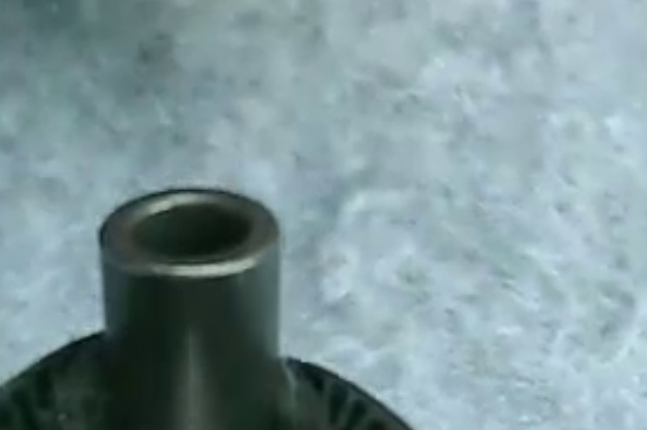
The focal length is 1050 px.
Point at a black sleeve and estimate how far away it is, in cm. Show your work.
Location: (185, 361)
Endpoints: (103, 374), (285, 362)
Size in pixels = √((285 − 103)² + (374 − 362)²) = 182 px
Real size ≈ 1.9 cm
Depth = focal length × real size ÷ size in pixels = 1050 × 1.9 ÷ 182 = 11.0 cm
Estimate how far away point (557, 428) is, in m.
0.186
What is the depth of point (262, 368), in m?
0.109
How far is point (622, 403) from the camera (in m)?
0.187
